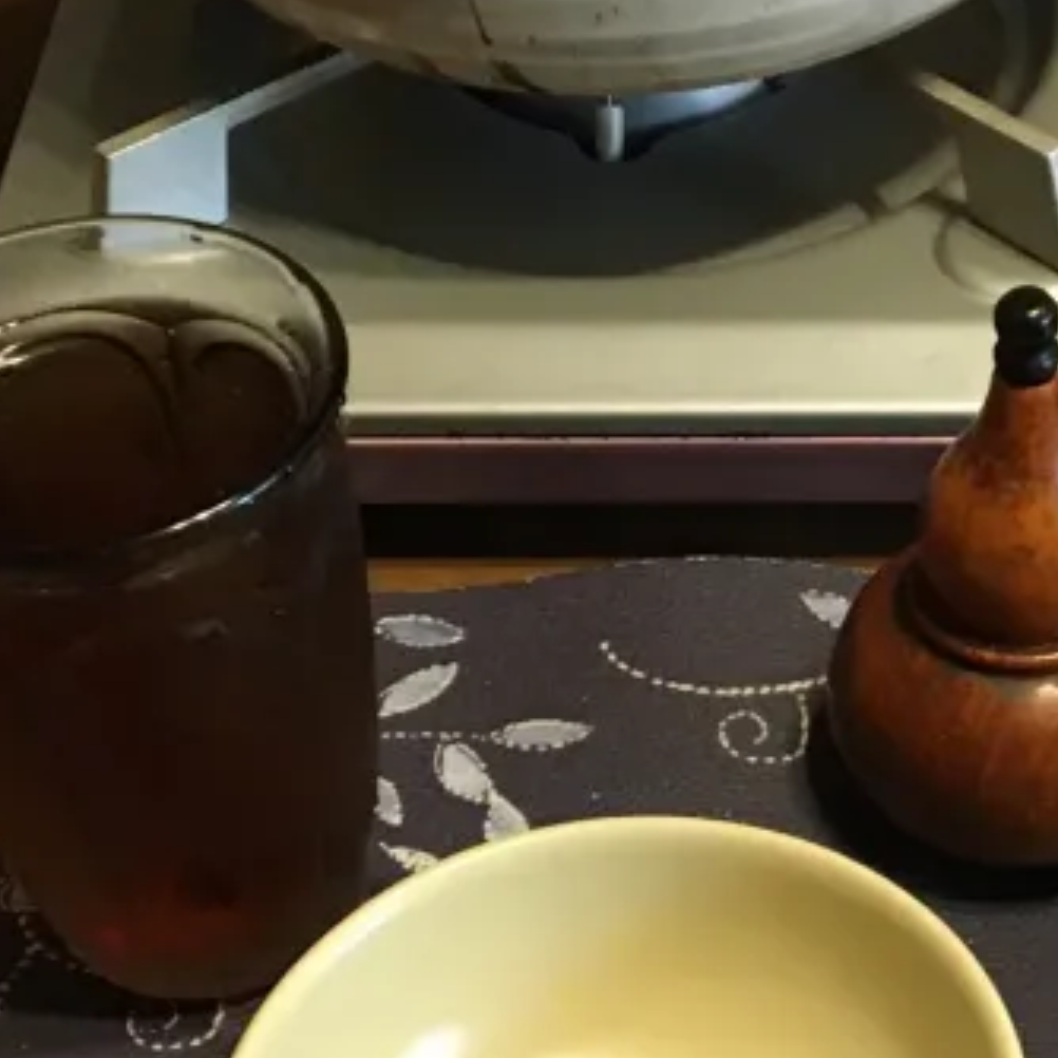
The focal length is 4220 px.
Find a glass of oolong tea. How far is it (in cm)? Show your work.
Pixel: (125, 578)
Edge pixels: (17, 229), (245, 989)
Apparent size = √((245 − 17)² + (989 − 229)²) = 793 px
True size ≈ 12.8 cm
Depth = focal length × true size / apparent size = 4220 × 12.8 / 793 = 68.1 cm
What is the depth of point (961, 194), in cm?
81.1
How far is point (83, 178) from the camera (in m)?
0.816
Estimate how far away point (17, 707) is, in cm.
66.3
